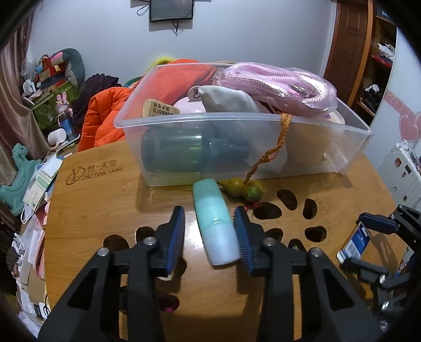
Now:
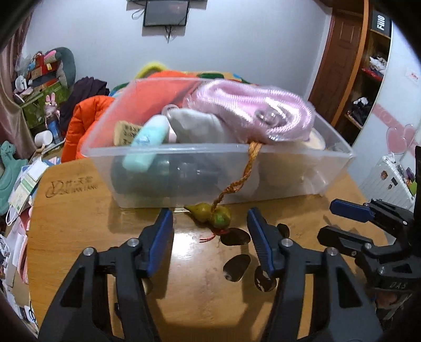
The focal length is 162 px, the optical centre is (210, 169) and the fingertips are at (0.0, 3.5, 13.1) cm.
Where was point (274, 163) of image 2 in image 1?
[299, 139]
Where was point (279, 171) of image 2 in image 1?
[304, 147]
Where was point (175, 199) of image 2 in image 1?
[206, 176]
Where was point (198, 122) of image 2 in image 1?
[228, 97]
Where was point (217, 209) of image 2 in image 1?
[250, 182]
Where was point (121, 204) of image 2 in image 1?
[150, 183]
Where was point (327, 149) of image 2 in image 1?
[347, 125]
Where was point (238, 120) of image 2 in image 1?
[273, 91]
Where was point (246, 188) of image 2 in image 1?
[276, 161]
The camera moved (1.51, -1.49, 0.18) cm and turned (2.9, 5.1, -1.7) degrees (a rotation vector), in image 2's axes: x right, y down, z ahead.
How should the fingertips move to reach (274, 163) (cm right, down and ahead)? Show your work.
Same point in image 1: (299, 139)
Lens distortion: too large to triangulate
Estimated depth: about 11.6 cm
Right of the camera: about 4.9 cm
Down from the camera: about -0.5 cm
From the fingertips = (right, down, depth) - fingertips = (4.9, -0.5, 11.6) - (0.0, 3.5, 13.1) = (4.9, -4.0, -1.5) cm
Between the fingers? no
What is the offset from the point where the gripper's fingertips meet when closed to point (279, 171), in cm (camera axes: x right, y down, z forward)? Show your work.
Same point in image 1: (304, 147)
Lens distortion: too large to triangulate
Estimated depth: about 12.7 cm
Right of the camera: about 5.8 cm
Down from the camera: about 0.1 cm
From the fingertips = (right, down, depth) - fingertips = (5.8, 0.1, 12.7) - (0.0, 3.5, 13.1) = (5.8, -3.4, -0.4) cm
Between the fingers? no
